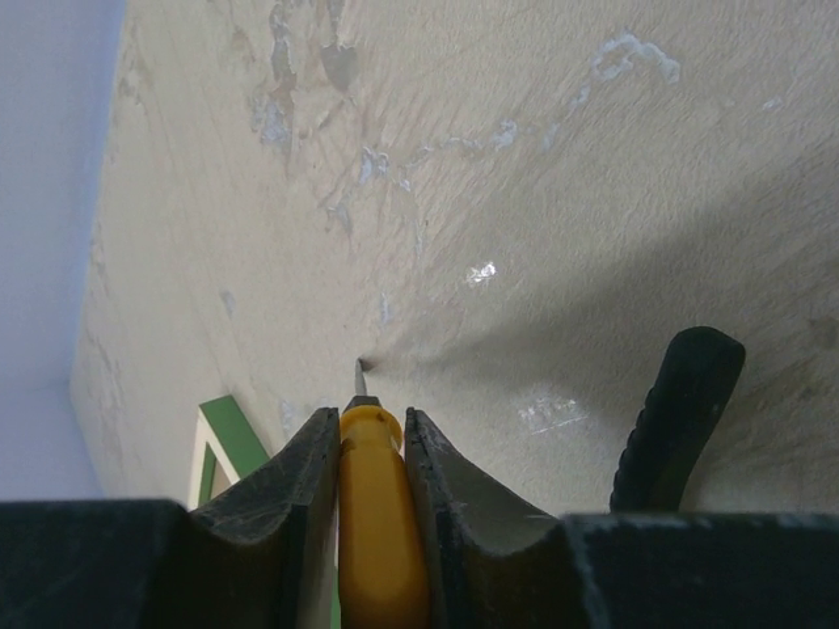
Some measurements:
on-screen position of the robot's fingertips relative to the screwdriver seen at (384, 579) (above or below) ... Above.
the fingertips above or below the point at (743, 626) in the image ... Above.
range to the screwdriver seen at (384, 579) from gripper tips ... 6.5 cm.
